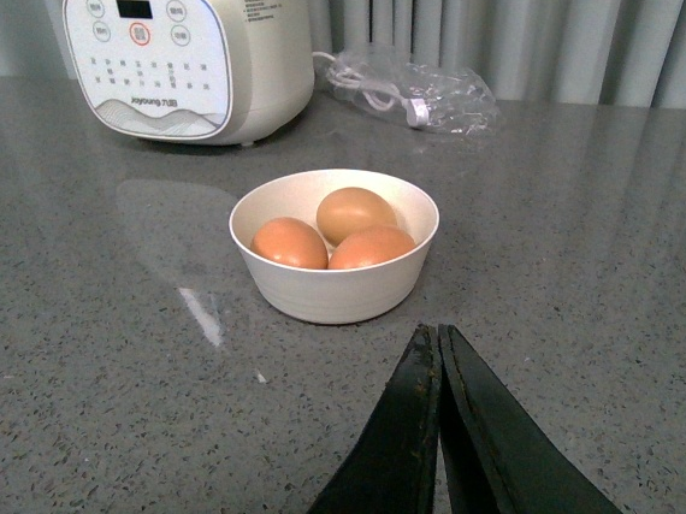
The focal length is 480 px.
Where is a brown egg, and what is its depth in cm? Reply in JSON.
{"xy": [287, 242], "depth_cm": 25.9}
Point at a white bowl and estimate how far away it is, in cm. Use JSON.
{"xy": [319, 296], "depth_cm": 24.0}
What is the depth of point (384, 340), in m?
0.256
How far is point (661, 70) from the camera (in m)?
0.656
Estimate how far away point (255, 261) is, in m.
0.239
